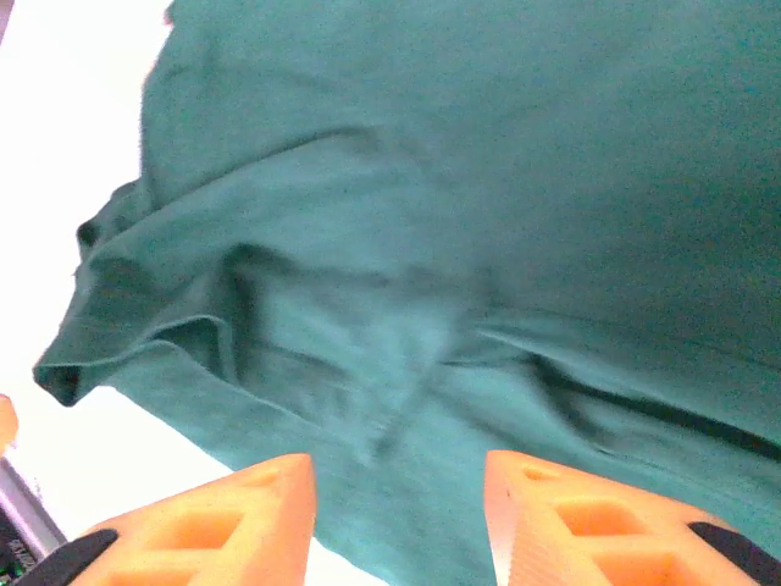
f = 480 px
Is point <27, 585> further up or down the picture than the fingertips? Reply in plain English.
In the picture, point <27, 585> appears further down.
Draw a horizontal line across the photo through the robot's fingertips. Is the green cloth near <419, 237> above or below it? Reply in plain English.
The green cloth near <419, 237> appears above the robot's fingertips in the photo.
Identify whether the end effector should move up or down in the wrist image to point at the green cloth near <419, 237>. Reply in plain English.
Nudge it up.
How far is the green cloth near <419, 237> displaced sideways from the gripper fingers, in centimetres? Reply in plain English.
For the green cloth near <419, 237>: 1.0 cm right.
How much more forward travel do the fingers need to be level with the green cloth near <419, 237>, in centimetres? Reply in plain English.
The green cloth near <419, 237> is 11.3 cm ahead.
